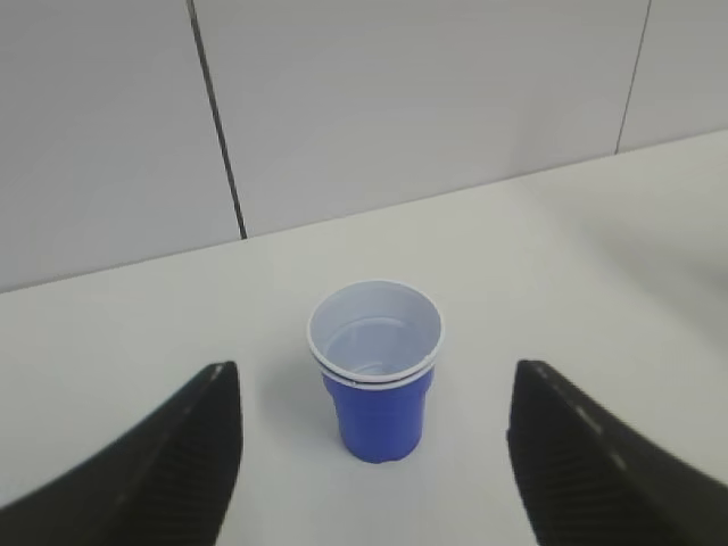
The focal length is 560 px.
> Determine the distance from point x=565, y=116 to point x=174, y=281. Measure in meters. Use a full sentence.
The actual distance between point x=565, y=116 and point x=174, y=281 is close to 0.394 meters.
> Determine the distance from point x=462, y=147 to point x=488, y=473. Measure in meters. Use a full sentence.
The actual distance between point x=462, y=147 and point x=488, y=473 is close to 0.310 meters.
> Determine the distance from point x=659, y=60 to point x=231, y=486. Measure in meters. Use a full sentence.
The actual distance between point x=659, y=60 and point x=231, y=486 is close to 0.574 meters.
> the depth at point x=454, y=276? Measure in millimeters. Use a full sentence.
The camera sees point x=454, y=276 at a depth of 450 millimeters.
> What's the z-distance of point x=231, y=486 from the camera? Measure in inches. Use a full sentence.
From where the picture was taken, point x=231, y=486 is about 4.4 inches away.
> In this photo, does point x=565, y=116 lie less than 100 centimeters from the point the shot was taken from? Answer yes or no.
Yes
